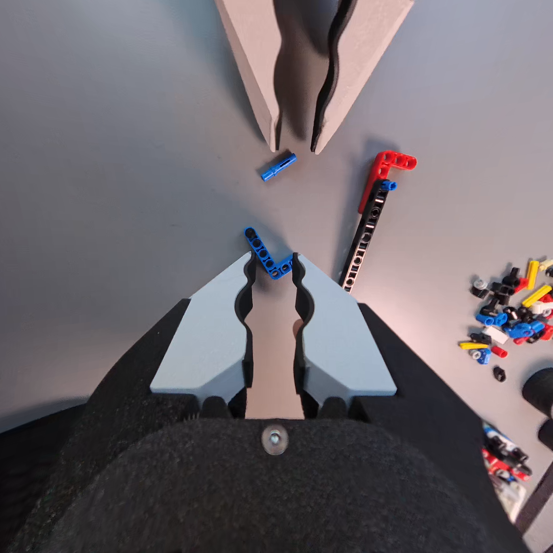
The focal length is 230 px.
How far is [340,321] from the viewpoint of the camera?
8.5cm

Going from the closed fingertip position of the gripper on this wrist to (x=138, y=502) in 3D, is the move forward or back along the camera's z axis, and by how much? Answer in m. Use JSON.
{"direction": "back", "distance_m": 0.111}

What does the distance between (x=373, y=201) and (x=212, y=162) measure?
101 millimetres

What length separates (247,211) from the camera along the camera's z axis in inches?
5.94

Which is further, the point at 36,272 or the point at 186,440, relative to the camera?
the point at 36,272

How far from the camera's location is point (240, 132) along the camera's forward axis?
0.138 metres

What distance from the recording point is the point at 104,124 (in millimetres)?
129

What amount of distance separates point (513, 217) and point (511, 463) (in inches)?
8.10

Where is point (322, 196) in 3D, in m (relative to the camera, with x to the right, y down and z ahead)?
(0.030, -0.053, 0.153)

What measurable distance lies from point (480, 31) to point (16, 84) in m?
0.258

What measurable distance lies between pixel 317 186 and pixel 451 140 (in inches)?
3.64

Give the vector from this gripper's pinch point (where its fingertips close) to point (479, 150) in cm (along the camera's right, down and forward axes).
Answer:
(13.5, -7.0, 0.2)

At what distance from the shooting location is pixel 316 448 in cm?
4.8

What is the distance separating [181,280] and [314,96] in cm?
14.1

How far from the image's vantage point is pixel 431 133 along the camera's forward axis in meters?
0.149

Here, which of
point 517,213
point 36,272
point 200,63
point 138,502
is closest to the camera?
point 138,502

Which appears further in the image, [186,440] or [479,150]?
[479,150]

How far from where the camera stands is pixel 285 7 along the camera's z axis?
12.3 cm

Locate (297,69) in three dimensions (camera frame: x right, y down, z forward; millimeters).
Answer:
(12, -118, 132)

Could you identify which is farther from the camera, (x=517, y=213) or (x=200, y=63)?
(x=517, y=213)

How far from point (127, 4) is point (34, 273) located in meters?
0.159

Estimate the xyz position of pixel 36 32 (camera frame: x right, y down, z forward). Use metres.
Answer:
(-0.119, -0.121, 0.115)

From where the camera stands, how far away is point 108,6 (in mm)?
115

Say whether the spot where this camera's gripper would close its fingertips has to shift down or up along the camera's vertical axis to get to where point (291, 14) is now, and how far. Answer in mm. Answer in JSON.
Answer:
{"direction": "up", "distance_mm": 126}

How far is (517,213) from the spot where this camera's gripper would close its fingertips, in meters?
0.181

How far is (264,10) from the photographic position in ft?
0.270

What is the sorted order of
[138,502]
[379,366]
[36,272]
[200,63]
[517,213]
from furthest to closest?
1. [517,213]
2. [36,272]
3. [200,63]
4. [379,366]
5. [138,502]
